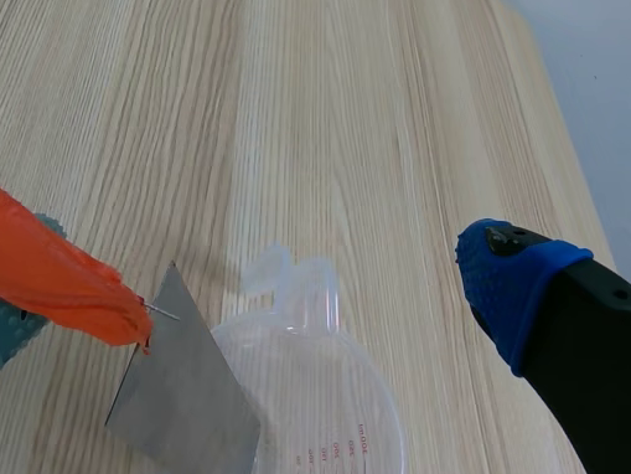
### Out of pixel <580, 338> and pixel <279, 246>, which is closer in?
1. pixel <580, 338>
2. pixel <279, 246>
1

### Out of pixel <133, 41> and pixel <522, 329>, which is closer in?
1. pixel <522, 329>
2. pixel <133, 41>
1

### I need to know if pixel <356, 318> is closer than 0.1 m to the camera.
1. Yes
2. No
2

### Estimate how far from the lens pixel <348, 211> is.
1. 0.342 m
2. 0.730 m
1

### Using depth, how far is pixel <279, 246> from pixel <348, 211>?
1. 0.147 m
2. 0.064 m
3. 0.097 m
2

### Camera distance of pixel <169, 5>?
1. 0.077 m
2. 0.348 m
3. 0.036 m
4. 0.164 m
2

